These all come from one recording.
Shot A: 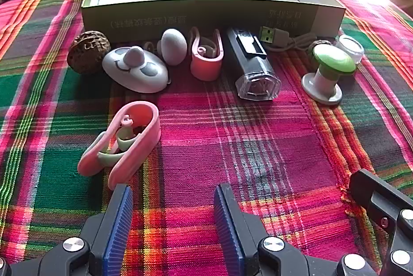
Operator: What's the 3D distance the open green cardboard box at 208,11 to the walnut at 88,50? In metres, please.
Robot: 0.098 m.
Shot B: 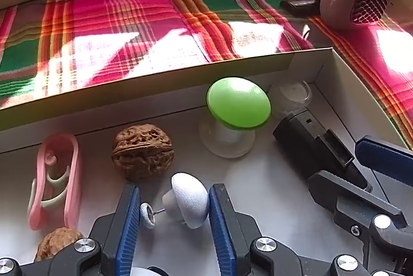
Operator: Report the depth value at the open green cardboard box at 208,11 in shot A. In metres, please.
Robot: 0.203 m.
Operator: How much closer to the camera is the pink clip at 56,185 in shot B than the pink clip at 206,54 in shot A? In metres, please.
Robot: 0.067 m.
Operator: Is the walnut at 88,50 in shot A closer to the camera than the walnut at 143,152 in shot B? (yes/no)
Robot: No.
